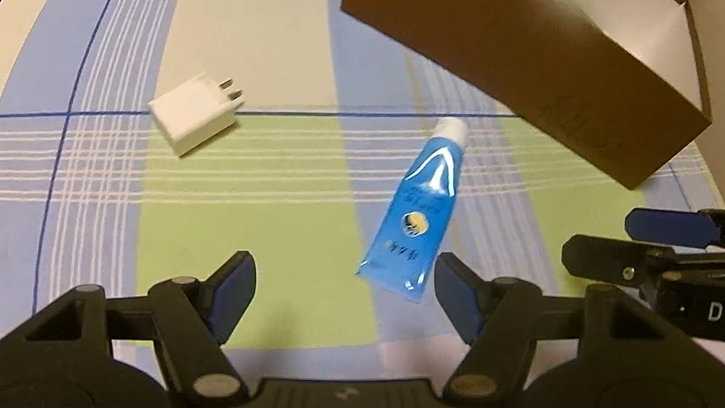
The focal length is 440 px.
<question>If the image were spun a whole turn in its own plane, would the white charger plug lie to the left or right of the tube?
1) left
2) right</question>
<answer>1</answer>
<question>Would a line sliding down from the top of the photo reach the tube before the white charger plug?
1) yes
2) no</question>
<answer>2</answer>
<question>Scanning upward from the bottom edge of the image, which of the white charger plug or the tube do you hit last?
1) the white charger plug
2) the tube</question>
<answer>1</answer>
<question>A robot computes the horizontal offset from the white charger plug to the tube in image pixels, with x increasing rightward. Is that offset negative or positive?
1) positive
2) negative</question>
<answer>1</answer>
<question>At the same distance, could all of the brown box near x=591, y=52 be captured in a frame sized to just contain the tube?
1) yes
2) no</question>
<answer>2</answer>
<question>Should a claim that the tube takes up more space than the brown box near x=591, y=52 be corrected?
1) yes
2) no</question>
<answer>1</answer>
